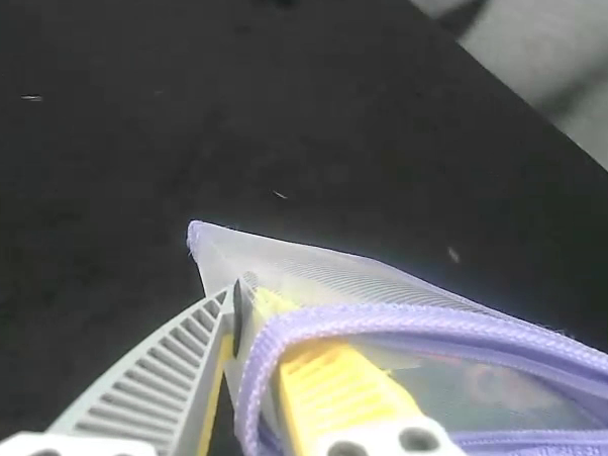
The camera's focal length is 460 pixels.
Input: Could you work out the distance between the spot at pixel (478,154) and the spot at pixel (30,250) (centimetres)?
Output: roughly 34 cm
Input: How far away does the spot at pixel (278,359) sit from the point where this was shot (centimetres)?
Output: roughly 10 cm
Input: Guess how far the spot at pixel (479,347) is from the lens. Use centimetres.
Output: roughly 12 cm
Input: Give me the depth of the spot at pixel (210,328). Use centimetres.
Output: roughly 11 cm
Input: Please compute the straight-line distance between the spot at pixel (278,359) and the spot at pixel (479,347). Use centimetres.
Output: roughly 6 cm
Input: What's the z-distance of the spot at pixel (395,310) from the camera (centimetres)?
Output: roughly 11 cm
